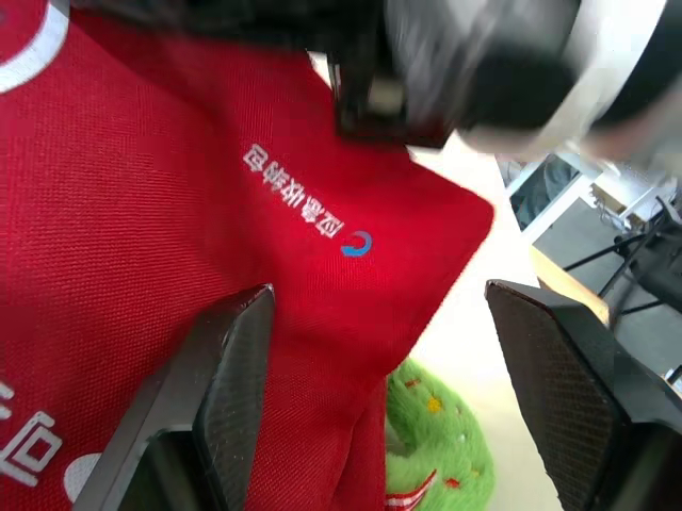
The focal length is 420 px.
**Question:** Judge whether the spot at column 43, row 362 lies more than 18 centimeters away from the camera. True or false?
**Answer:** False.

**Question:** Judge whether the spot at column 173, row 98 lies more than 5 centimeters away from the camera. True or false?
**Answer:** True.

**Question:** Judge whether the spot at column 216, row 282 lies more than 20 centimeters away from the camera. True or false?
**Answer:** False.

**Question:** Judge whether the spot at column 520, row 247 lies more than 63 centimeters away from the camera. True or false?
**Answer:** False.

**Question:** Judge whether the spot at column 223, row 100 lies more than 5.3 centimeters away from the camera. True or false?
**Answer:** True.

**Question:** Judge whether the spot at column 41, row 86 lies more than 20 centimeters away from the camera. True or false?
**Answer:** False.

